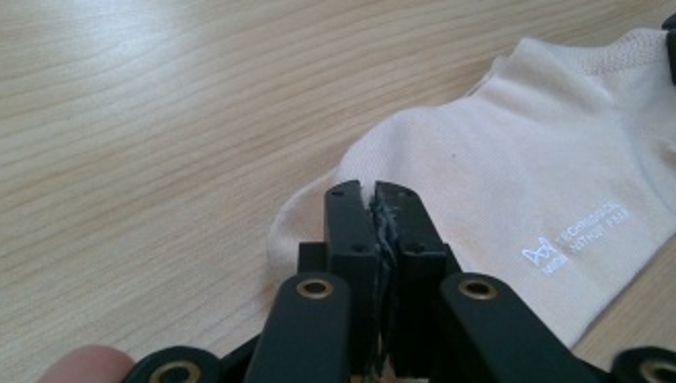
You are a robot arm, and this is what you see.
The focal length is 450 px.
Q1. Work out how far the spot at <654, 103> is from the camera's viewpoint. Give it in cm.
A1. 17.9 cm.

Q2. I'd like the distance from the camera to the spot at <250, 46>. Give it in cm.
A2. 18.9 cm.

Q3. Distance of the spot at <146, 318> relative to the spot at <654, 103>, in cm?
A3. 19.9 cm.

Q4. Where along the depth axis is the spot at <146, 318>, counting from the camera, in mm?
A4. 118 mm.

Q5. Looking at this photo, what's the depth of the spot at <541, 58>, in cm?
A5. 18.0 cm.

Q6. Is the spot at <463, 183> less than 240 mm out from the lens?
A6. Yes.

